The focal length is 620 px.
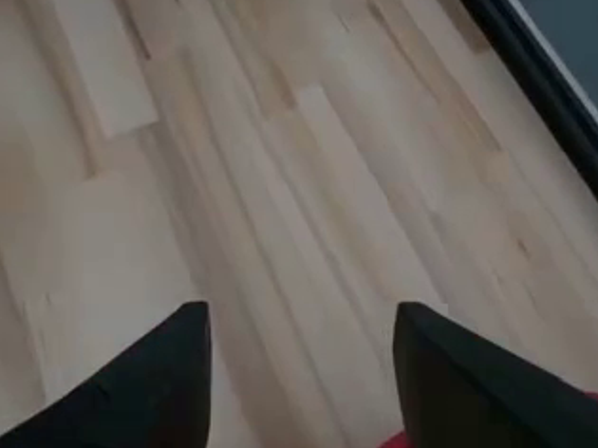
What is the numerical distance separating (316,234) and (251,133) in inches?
3.46

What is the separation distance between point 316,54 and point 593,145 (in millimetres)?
203

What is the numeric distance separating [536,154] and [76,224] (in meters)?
0.32

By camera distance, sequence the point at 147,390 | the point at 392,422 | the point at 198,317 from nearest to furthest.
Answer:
the point at 147,390
the point at 198,317
the point at 392,422

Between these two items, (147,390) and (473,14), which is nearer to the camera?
(147,390)

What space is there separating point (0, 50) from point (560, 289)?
0.44 m

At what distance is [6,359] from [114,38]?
250mm

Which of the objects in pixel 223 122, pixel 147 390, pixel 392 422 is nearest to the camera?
pixel 147 390

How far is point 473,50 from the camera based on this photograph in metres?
0.48

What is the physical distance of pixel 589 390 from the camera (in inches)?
15.41

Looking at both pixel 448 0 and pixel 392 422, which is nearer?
pixel 392 422

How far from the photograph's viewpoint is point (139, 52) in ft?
1.51

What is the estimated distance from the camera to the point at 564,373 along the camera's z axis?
39.4 centimetres

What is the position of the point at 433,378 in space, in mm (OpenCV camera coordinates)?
(19, 22, 90)

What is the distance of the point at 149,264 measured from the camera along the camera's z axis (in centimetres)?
40.0

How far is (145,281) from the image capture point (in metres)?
0.40

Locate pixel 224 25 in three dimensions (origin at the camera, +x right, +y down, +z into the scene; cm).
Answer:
(-5.8, -15.4, 47.3)

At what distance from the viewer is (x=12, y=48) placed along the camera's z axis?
45.4 cm

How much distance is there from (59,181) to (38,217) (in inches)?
1.16

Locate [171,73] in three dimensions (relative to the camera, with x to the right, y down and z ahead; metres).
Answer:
(-0.096, -0.113, 0.455)

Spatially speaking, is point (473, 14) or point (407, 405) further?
point (473, 14)

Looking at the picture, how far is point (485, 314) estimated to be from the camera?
404 millimetres

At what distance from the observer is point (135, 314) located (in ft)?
1.27
